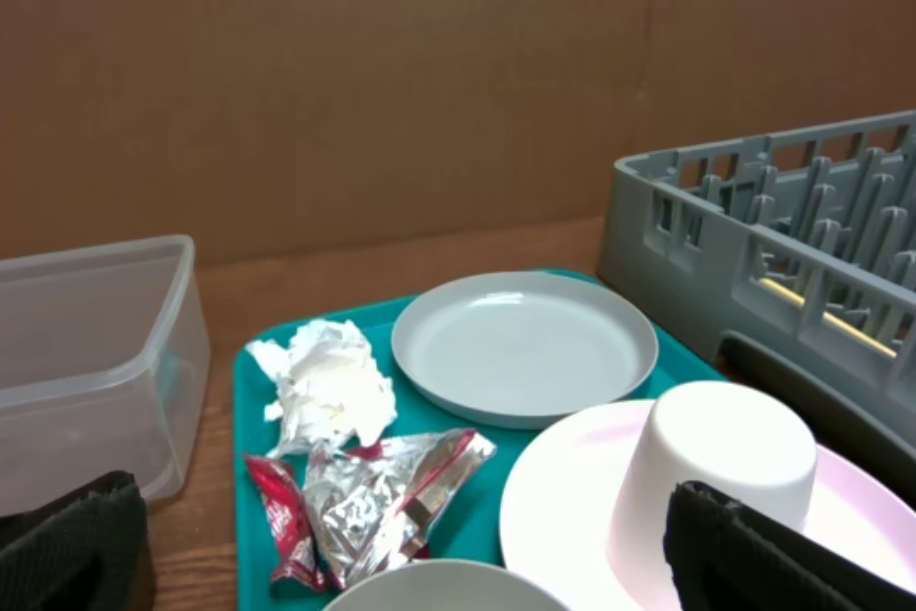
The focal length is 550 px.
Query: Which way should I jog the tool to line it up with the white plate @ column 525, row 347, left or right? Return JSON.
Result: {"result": "right"}
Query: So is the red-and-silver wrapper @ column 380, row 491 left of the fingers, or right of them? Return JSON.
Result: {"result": "left"}
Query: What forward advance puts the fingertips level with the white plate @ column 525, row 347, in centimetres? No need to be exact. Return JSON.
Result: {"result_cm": 29}
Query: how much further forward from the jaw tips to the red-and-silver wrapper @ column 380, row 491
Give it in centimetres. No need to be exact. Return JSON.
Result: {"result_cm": 14}
